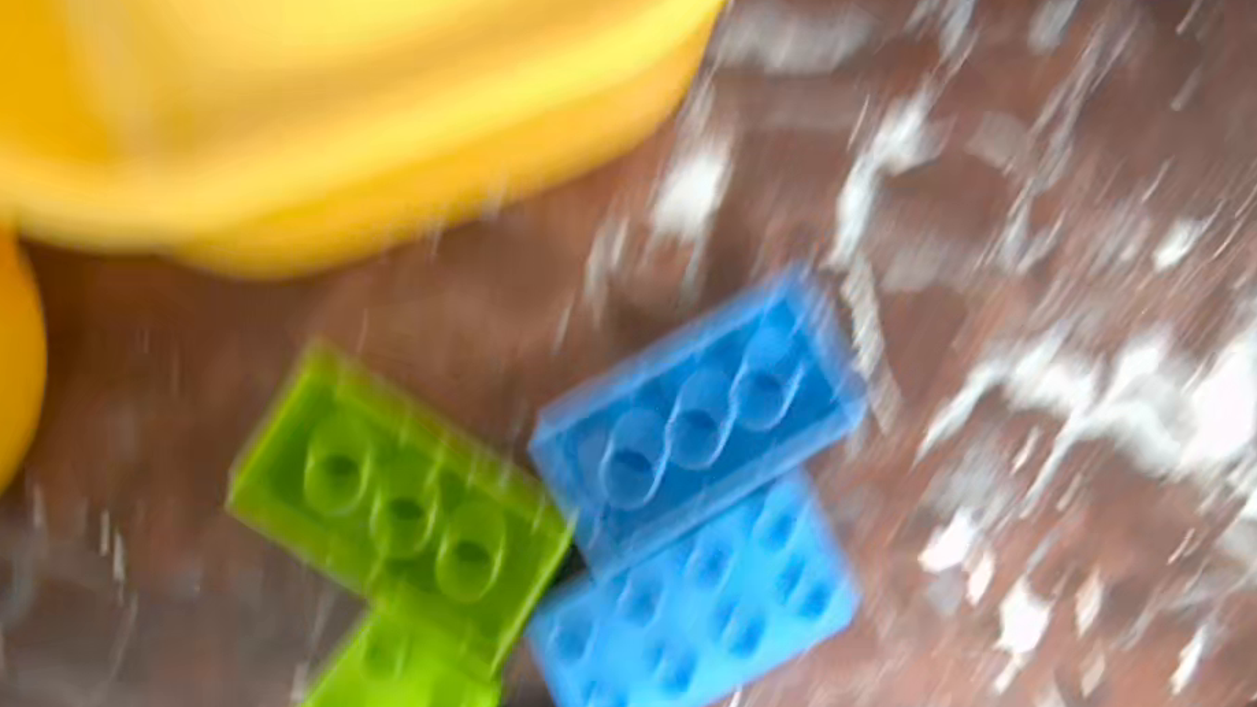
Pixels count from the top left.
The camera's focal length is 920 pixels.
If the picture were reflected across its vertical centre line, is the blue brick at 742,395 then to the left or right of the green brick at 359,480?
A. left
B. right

A

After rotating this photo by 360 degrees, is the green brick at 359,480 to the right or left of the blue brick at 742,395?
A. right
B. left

B

